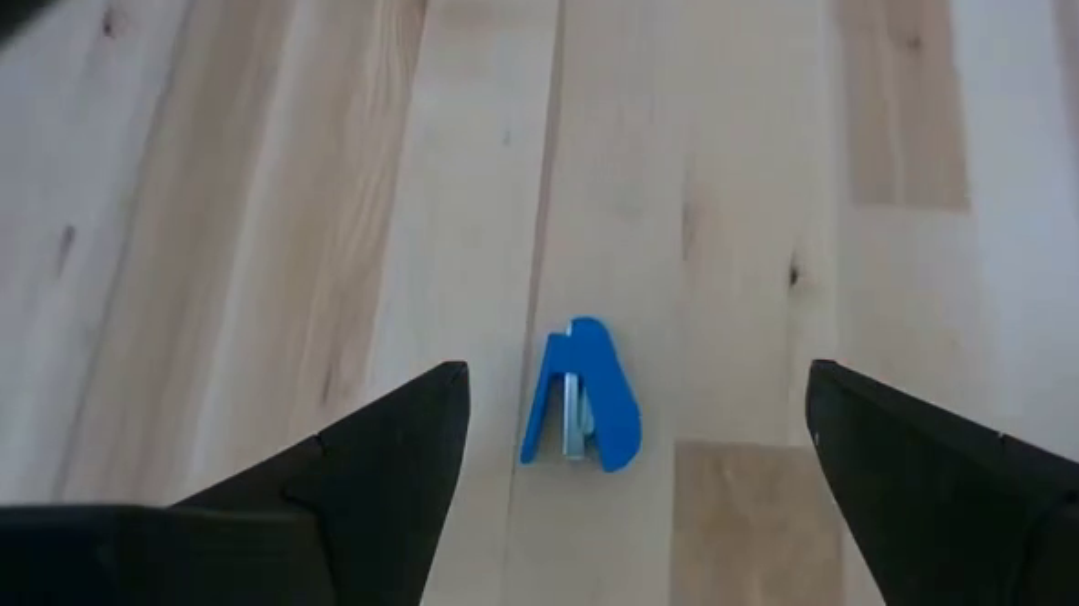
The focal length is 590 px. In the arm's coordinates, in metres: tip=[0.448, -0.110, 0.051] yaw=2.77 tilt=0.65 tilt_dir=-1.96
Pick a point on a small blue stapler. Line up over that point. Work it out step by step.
Small blue stapler: at (583, 402)
Where the gripper would land: (627, 407)
Offset right in the image ≈ -0.011 m
Offset up in the image ≈ 0.001 m
Image right, in the arm's axes = (cos(yaw), sin(yaw)) = (cos(2.77), sin(2.77)) = (-0.932, 0.363)
Image up, in the arm's axes = (-sin(yaw), cos(yaw)) = (-0.363, -0.932)
Move = offset right * image right + offset up * image up = -0.011 * (-0.932, 0.363) + 0.001 * (-0.363, -0.932) = (0.010, -0.005) m
New position = tip + move = (0.448, -0.110) + (0.010, -0.005) = (0.458, -0.115) m
Distance to move = sqrt(0.010^2 + (-0.005)^2) = 0.011 m
Lined up before the move (within 0.02 m)? 0.011 < 0.02, so yes
